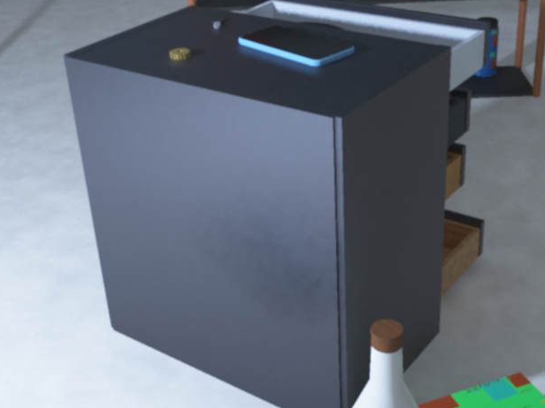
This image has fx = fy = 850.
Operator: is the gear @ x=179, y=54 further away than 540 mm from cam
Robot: Yes.
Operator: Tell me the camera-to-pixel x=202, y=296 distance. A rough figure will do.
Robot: 1154 mm.
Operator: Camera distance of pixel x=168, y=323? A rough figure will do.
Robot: 1230 mm.
